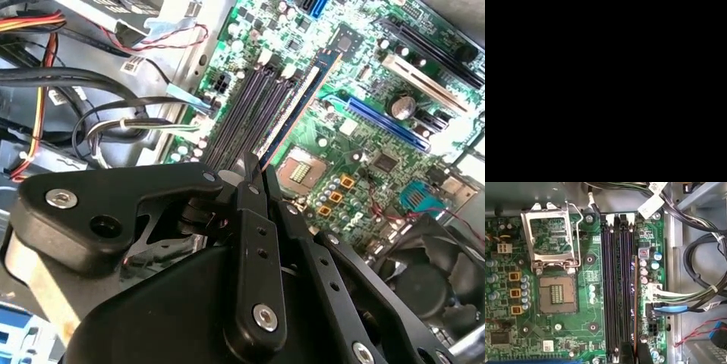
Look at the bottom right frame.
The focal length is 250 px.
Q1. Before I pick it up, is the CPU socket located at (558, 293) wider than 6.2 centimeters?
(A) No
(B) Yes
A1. A

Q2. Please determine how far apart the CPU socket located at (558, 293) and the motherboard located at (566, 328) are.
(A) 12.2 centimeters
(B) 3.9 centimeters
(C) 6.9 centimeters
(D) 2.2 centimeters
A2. B

